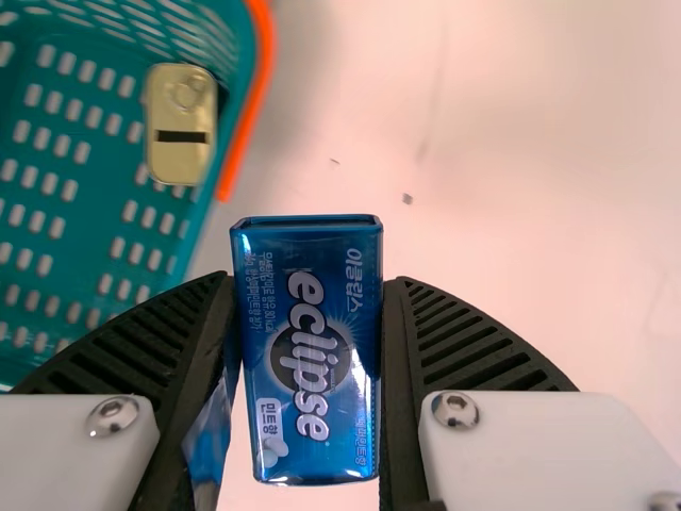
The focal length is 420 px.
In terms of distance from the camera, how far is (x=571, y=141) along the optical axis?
31.3 cm

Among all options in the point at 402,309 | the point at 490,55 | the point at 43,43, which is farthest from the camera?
the point at 43,43

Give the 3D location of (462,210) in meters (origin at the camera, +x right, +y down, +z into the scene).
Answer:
(0.089, -0.028, 0.303)

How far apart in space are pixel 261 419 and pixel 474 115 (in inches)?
10.24

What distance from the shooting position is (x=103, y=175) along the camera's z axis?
392 mm

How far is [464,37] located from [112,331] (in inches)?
11.60

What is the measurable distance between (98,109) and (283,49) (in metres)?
0.221

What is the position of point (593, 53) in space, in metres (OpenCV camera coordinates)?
(0.190, -0.146, 0.308)

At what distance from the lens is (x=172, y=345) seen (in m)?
0.092

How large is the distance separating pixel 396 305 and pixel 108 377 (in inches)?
2.67

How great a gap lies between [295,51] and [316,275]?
0.708 feet

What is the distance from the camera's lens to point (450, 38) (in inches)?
11.40

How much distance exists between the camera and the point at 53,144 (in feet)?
1.254

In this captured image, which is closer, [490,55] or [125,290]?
[490,55]

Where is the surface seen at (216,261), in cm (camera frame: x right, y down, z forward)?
(-8.3, 0.8, 27.8)

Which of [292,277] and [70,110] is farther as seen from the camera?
[70,110]

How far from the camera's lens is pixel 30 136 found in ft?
1.242

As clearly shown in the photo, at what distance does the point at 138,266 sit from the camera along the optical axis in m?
0.403

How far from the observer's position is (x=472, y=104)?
29.7 cm

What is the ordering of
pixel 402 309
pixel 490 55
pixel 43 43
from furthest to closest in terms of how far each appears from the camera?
1. pixel 43 43
2. pixel 490 55
3. pixel 402 309

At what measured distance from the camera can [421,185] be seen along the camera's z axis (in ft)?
0.972

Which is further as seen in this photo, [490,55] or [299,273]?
[490,55]

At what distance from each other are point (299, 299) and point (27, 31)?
1.374 ft
